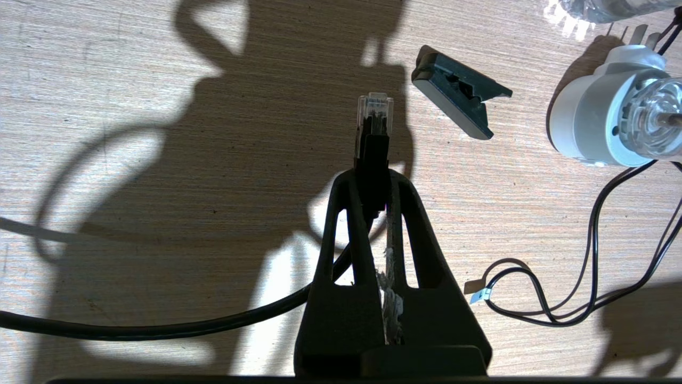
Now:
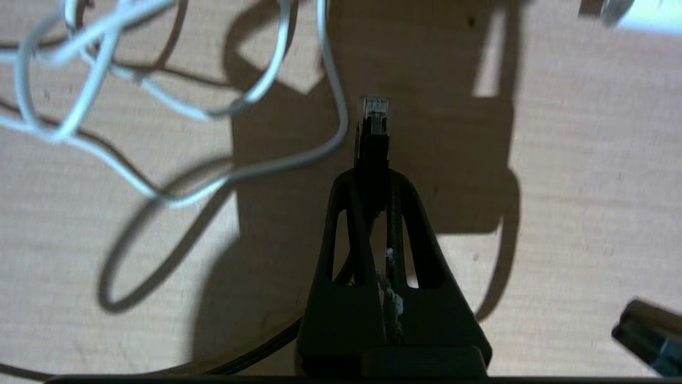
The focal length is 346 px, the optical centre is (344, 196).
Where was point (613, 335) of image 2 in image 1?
[412, 80]
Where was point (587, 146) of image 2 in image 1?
out of view
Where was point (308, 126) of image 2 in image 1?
out of view
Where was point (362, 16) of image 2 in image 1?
out of view
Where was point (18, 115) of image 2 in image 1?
out of view
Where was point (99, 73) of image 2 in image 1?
out of view
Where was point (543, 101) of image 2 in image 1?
out of view
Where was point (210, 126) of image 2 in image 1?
out of view
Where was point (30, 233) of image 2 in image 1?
out of view
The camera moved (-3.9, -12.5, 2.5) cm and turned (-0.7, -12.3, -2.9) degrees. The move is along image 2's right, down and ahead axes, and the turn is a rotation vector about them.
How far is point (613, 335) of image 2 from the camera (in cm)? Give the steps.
Match in image 1: (412, 80)
Lens distortion: small
With the camera's turn undone = (412, 80) rotated by (0.7, 12.3, 2.9) degrees = (501, 73)
Disparity in y = 73 − 335 = -262 px
Pixels from centre = 73 − 196 = -123 px
Depth = (focal length × move down − pixels from centre × move ahead) ÷ disparity = (346 × (-12.5) − (-123) × 2.5) ÷ (-262) = (-4325 − (-307.5)) ÷ (-262) = -4017.5 ÷ (-262) = 15.3 cm
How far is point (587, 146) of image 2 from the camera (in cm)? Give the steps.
Match in image 1: out of view, so can't triangulate
Depth by eye ≈ 13.4 cm
